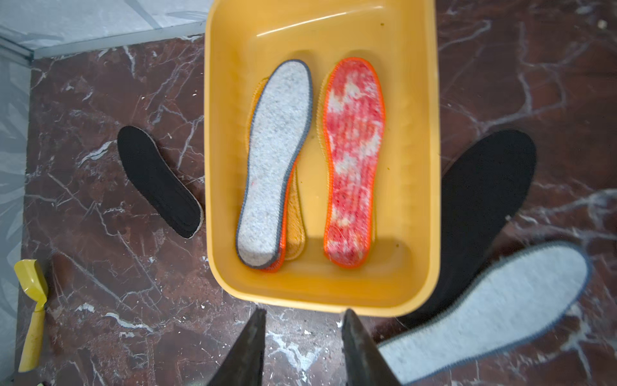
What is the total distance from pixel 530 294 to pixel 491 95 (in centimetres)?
20.5

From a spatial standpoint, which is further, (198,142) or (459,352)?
(198,142)

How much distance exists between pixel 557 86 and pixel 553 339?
25.1cm

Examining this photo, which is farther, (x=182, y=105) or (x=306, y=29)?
(x=182, y=105)

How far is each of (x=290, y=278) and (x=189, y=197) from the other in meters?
0.20

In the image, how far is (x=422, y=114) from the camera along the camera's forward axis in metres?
0.21

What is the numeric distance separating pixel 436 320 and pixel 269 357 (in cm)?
23.1

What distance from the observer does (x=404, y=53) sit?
257 millimetres

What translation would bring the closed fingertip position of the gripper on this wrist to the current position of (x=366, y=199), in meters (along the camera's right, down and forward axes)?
(0.077, -0.045, 0.161)

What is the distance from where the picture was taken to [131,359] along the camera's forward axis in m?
0.39

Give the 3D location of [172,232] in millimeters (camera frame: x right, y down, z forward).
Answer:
(-218, 60, 367)

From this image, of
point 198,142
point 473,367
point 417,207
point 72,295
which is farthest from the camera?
point 72,295

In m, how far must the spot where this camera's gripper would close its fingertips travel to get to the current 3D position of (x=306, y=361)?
0.27

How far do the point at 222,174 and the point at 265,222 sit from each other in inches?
3.13

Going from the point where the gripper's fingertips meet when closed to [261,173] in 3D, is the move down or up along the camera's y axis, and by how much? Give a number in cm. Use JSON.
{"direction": "up", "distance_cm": 7.6}

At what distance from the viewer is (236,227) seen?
0.30 m

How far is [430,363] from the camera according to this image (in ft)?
0.82

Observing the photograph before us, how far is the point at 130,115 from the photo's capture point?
0.40 metres

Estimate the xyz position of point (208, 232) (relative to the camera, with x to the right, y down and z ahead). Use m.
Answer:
(-0.112, 0.042, 0.261)

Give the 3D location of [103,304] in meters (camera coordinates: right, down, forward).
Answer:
(-0.372, 0.194, 0.409)

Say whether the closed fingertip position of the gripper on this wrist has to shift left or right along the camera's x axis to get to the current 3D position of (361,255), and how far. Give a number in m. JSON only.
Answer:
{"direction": "right", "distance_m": 0.073}

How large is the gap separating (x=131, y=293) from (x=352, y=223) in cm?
41.1

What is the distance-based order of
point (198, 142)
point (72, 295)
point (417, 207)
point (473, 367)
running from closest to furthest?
point (417, 207), point (473, 367), point (198, 142), point (72, 295)

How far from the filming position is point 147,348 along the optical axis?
37.9cm

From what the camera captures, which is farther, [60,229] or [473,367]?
[60,229]

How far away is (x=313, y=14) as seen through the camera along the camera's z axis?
0.29 m

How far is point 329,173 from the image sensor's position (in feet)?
0.89
